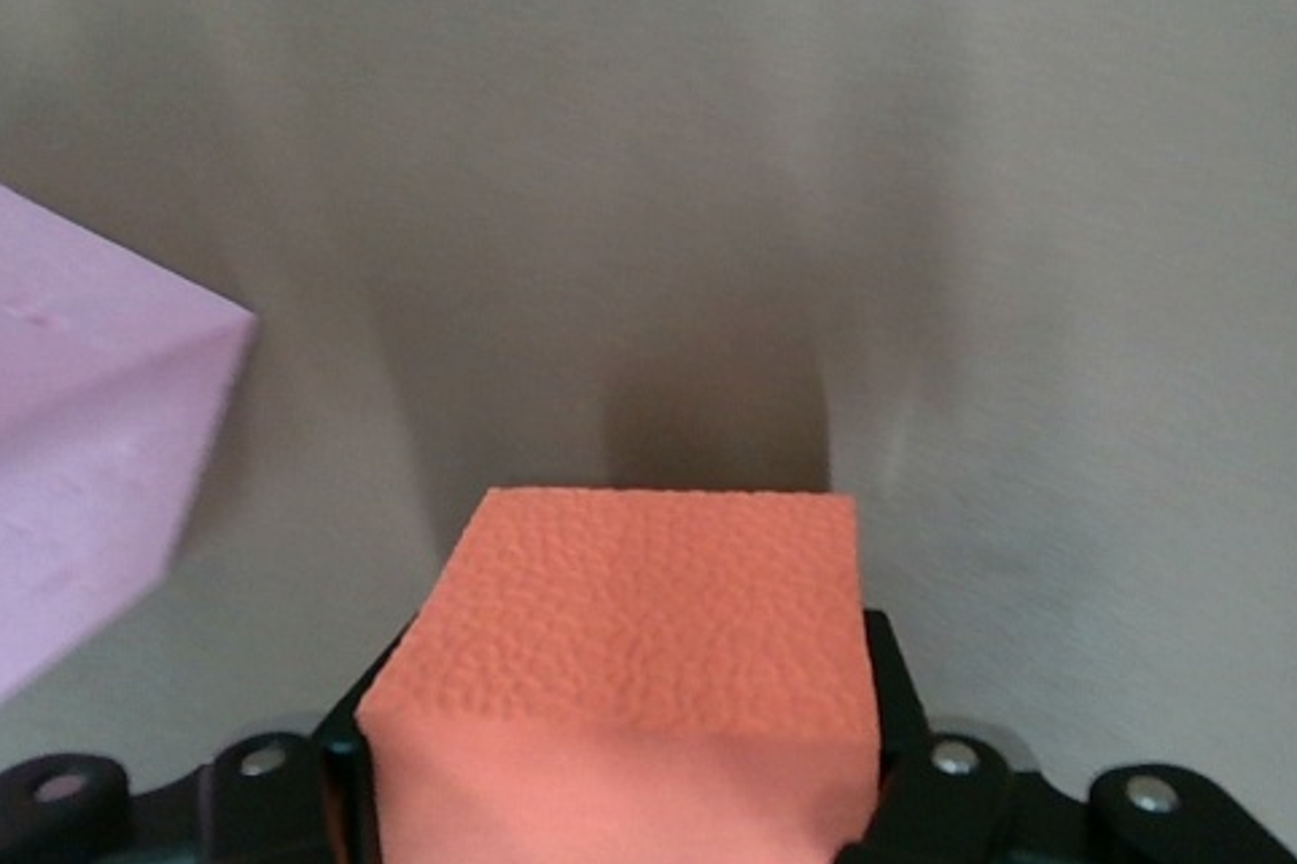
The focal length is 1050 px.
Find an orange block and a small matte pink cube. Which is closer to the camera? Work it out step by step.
Orange block: pixel (617, 720), depth ≈ 11.6 cm
Small matte pink cube: pixel (39, 378), depth ≈ 14.3 cm
Depths: 11.6 < 14.3
Closer to the camera: orange block
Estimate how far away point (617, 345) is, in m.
0.180
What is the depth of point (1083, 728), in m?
0.190
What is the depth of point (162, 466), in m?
0.178
